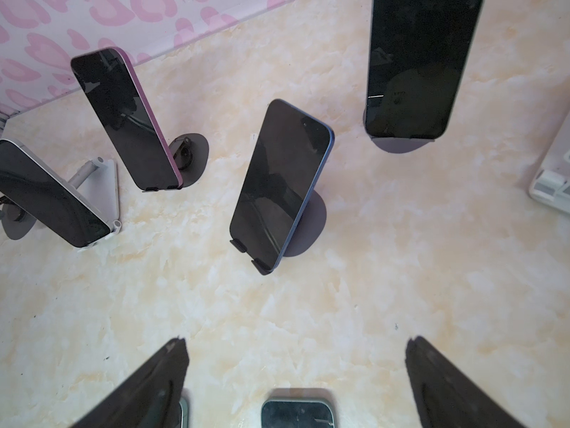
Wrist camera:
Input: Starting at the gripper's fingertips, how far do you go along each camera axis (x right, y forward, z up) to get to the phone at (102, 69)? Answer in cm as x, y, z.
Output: (-19.4, 15.0, 19.0)
